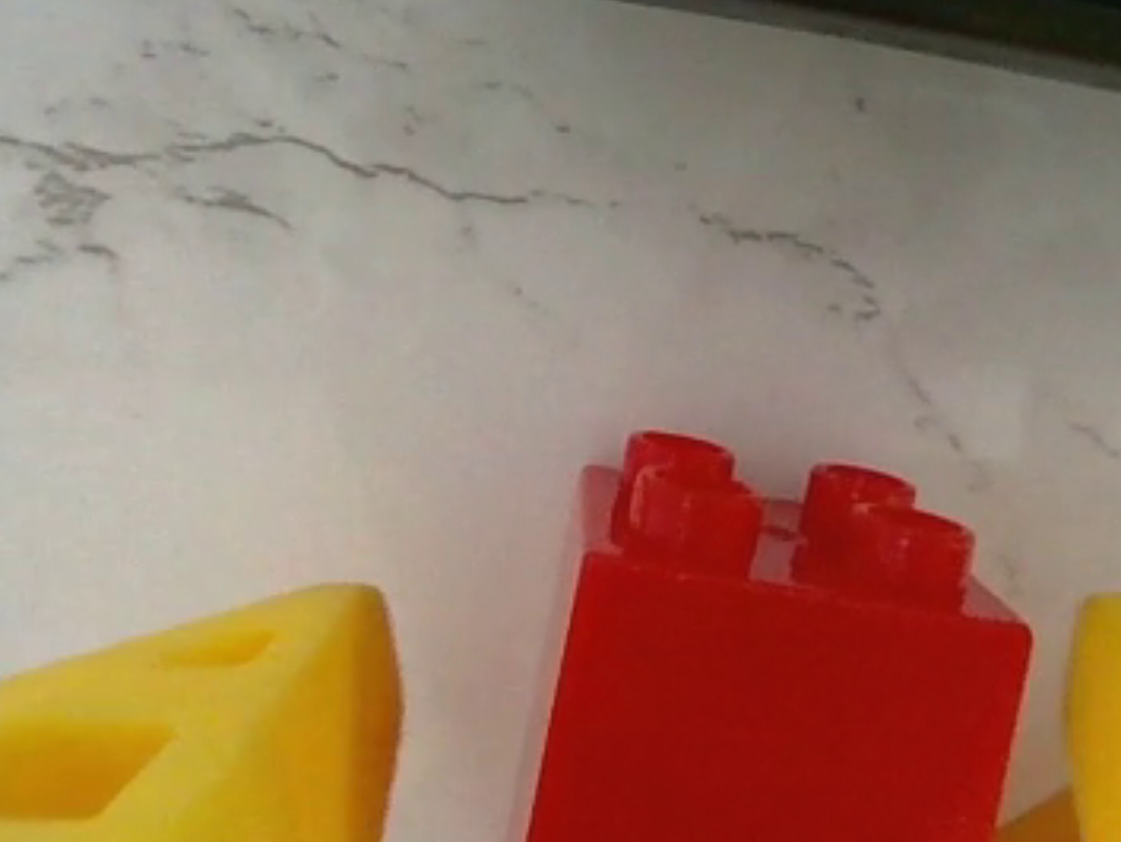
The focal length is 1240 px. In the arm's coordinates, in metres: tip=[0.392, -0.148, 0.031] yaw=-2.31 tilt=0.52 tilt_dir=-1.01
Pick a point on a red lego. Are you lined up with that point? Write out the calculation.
Red lego: at (758, 815)
Where the gripper would land: (733, 656)
Gap right in the image ≈ 0.000 m
Gap up in the image ≈ -0.006 m
Image right, in the arm's axes = (cos(yaw), sin(yaw)) = (cos(-2.31), sin(-2.31)) = (-0.674, -0.739)
Image up, in the arm's axes = (-sin(yaw), cos(yaw)) = (0.739, -0.674)
Move = gap right × image right + gap up × image up = 0.000 × (-0.674, -0.739) + (-0.006) × (0.739, -0.674) = (-0.004, 0.004) m
Goal = tip + move = (0.392, -0.148) + (-0.004, 0.004) = (0.388, -0.144) m
Distance to move = √((-0.004)² + 0.004²) = 0.006 m
Lined up (within 0.02 m)? 0.006 < 0.02, so yes
